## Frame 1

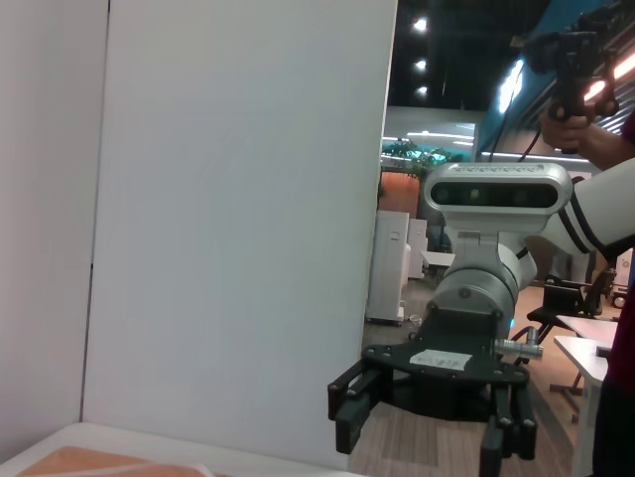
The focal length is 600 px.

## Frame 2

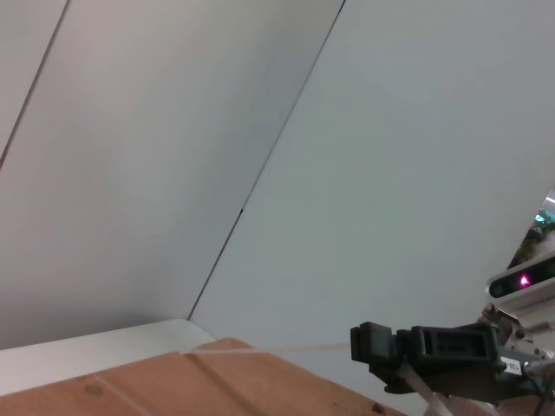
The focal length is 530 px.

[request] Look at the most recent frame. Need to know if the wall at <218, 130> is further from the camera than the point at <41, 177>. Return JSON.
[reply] {"result": true}
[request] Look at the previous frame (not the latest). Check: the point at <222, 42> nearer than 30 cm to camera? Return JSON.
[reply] {"result": false}
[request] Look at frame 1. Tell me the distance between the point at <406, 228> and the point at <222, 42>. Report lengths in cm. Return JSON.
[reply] {"result_cm": 355.0}
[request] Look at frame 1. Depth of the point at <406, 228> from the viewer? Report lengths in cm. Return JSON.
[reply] {"result_cm": 425.7}
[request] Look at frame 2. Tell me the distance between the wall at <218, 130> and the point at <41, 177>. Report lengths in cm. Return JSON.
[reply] {"result_cm": 25.7}
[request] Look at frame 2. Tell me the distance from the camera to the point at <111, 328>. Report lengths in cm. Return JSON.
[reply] {"result_cm": 81.3}
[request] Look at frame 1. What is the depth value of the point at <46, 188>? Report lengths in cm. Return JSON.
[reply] {"result_cm": 78.6}
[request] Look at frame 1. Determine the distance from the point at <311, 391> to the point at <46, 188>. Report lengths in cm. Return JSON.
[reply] {"result_cm": 43.7}
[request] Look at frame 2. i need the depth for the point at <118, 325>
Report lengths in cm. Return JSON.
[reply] {"result_cm": 82.1}
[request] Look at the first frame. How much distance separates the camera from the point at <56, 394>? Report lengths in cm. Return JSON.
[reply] {"result_cm": 85.8}
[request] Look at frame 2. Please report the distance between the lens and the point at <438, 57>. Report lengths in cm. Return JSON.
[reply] {"result_cm": 75.9}
